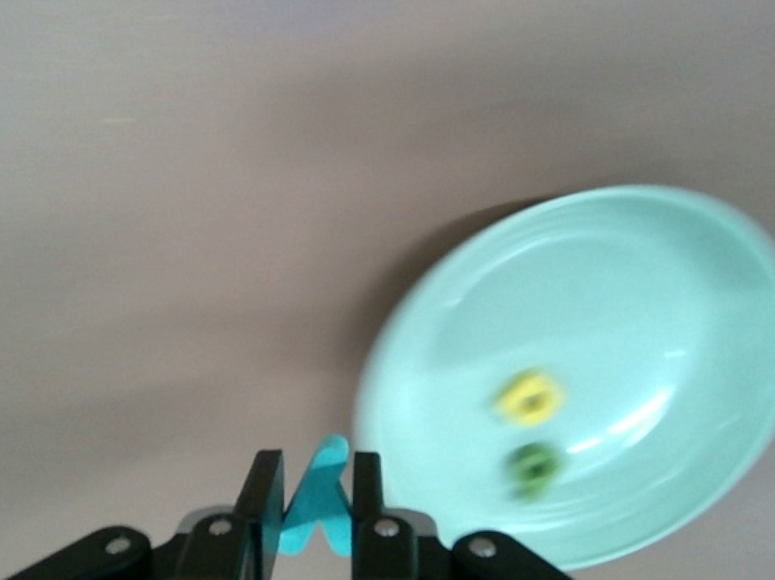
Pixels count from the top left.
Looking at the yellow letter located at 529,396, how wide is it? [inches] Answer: Just about 1.1 inches.
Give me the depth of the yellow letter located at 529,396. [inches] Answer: Estimated at 10.6 inches.
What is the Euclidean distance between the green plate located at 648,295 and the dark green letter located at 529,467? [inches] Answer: It's about 4.1 inches.
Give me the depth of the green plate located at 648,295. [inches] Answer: Its depth is about 10.2 inches.
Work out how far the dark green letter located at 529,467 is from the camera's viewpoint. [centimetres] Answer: The dark green letter located at 529,467 sits about 28.7 centimetres away.
